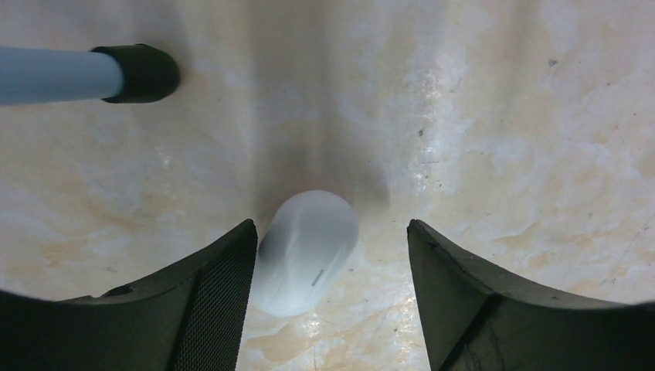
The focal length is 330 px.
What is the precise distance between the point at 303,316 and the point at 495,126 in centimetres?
14.2

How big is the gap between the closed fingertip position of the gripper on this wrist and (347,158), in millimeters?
33

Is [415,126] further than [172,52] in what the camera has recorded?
Yes

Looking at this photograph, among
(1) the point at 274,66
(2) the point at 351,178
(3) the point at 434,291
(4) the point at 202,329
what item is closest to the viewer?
(4) the point at 202,329

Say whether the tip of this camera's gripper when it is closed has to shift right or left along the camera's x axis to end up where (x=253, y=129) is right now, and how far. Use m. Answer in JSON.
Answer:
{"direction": "left", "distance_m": 0.033}

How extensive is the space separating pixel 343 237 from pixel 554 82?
0.118 m

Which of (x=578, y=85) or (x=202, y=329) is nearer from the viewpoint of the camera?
(x=202, y=329)

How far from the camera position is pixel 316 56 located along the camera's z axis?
0.132 m

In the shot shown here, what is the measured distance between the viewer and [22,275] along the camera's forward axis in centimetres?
15.7

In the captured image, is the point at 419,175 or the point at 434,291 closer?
the point at 434,291

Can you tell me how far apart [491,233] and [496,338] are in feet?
0.407

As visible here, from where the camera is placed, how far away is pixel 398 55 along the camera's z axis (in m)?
0.136

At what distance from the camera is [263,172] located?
150 millimetres

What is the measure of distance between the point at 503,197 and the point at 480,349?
0.115 m

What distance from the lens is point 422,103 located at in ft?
0.477

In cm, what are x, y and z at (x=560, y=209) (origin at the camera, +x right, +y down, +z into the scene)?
(12.4, 1.3, 18.0)

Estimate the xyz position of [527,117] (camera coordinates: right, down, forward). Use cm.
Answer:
(9.0, -3.2, 15.4)

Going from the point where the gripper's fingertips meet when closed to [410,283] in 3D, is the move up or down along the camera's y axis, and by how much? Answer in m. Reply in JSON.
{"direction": "down", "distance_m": 0.036}

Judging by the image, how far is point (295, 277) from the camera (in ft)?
0.472

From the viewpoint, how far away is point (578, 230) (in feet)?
0.618

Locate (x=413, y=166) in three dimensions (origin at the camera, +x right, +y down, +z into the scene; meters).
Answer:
(0.038, -0.009, 0.158)

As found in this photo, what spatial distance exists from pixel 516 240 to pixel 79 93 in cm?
20.5

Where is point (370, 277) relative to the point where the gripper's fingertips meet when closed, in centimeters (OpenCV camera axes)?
(2.1, 3.1, 3.5)

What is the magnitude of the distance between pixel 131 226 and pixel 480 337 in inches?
5.87

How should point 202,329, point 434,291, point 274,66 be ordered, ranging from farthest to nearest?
point 274,66 → point 434,291 → point 202,329

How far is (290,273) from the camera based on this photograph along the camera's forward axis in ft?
0.469

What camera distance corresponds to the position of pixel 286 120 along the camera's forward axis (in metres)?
0.141
